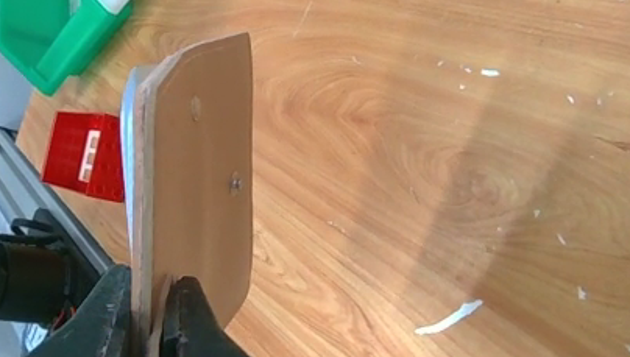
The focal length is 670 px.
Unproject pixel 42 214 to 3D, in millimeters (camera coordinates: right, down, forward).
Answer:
(-253, 33, 590)

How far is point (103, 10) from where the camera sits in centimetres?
51.5

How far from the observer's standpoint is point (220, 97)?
155 millimetres

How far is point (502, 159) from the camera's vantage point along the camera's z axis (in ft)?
0.968

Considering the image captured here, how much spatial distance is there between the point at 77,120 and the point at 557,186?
37.5 cm

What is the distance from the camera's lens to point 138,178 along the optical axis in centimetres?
11.5

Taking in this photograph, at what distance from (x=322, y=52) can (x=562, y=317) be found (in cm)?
19.0

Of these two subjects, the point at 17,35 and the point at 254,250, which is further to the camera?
the point at 17,35

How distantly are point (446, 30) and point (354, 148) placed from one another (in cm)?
7.1

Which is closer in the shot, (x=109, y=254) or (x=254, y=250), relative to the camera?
(x=254, y=250)

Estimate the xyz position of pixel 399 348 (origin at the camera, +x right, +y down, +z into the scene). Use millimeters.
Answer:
(36, 76, 308)

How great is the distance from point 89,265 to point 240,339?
19.5 centimetres

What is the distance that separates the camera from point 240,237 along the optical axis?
0.174 meters

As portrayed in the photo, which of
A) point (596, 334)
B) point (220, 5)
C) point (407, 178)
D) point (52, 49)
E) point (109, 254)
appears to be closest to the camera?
point (596, 334)

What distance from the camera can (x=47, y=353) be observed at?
9.1 centimetres

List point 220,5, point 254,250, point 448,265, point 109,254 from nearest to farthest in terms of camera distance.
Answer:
1. point 448,265
2. point 254,250
3. point 220,5
4. point 109,254

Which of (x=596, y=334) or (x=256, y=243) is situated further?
(x=256, y=243)

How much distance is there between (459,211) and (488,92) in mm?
52

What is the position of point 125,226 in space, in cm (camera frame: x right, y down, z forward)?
(-14.5, 3.7, 49.5)

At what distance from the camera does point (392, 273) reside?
0.320 metres

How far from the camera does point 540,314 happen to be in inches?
10.66

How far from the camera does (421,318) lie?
0.998ft

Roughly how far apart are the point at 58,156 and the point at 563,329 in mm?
415
